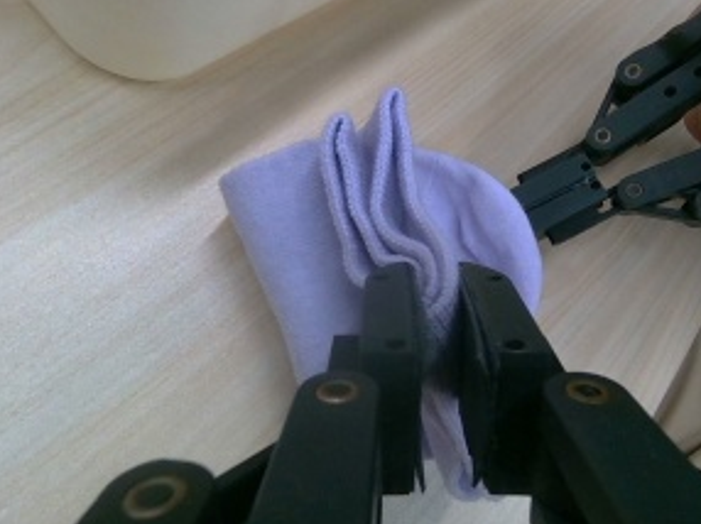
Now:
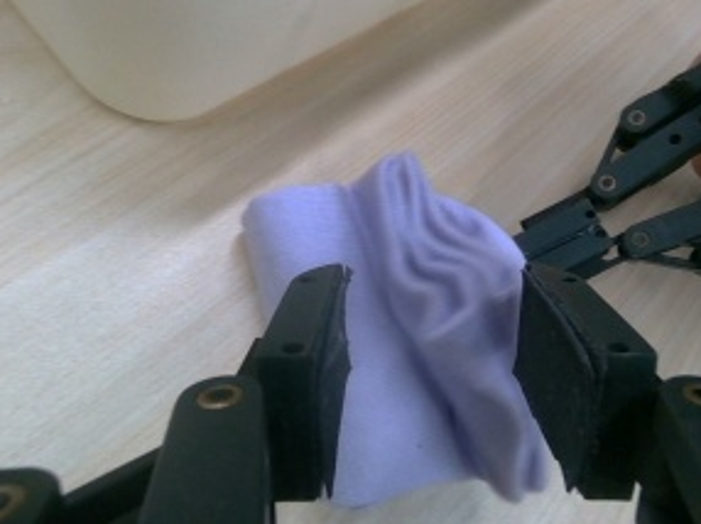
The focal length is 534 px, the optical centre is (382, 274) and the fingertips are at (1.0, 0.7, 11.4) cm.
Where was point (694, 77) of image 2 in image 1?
[691, 28]
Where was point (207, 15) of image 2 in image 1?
out of view
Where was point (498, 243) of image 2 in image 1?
[496, 197]
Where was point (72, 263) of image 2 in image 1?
[64, 223]
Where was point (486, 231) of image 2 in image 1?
[483, 185]
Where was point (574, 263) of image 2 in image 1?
[570, 214]
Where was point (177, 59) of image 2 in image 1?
[165, 15]
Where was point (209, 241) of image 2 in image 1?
[201, 202]
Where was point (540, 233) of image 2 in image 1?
[537, 186]
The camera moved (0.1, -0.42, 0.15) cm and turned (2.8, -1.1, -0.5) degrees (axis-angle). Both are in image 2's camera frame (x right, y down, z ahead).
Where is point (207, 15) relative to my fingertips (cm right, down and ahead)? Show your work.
Match in image 1: out of view, so can't triangulate
Estimated depth ≈ 12.2 cm
Right of the camera = (x - centre x) · depth / focal length = (207 - 382) · 12.2 / 534 = -4.0 cm
Down from the camera = (y - centre y) · depth / focal length = (15 - 274) · 12.2 / 534 = -5.9 cm
Offset = (right, down, depth) - fingertips = (-4.0, -5.9, 12.2) - (1.0, 0.7, 11.4) = (-5.0, -6.6, 0.8) cm
Between the fingers? no
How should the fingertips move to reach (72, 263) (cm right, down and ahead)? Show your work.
Match in image 1: (64, 223)
Lens distortion: small
Without the rotation = (64, 223) rotated by (-2.8, 1.1, 0.5) degrees = (79, 247)
Shift in y = 247 - 263 = -16 px
Pixels from centre = 247 - 274 = -27 px
Depth = (focal length · move down - pixels from centre · move ahead) / shift = (534 · (-0.42) - (-27) · 0.15) / (-16) = (-224.28 - (-4.05)) / (-16) = -220.23 / (-16) = 13.8 cm
Right of the camera = (x - centre x) · depth / focal length = (72 - 382) · 13.8 / 534 = -8.0 cm
Down from the camera = (y - centre y) · depth / focal length = (263 - 274) · 13.8 / 534 = -0.3 cm
Offset = (right, down, depth) - fingertips = (-8.0, -0.3, 13.8) - (1.0, 0.7, 11.4) = (-9.0, -1.0, 2.4) cm
Between the fingers? no
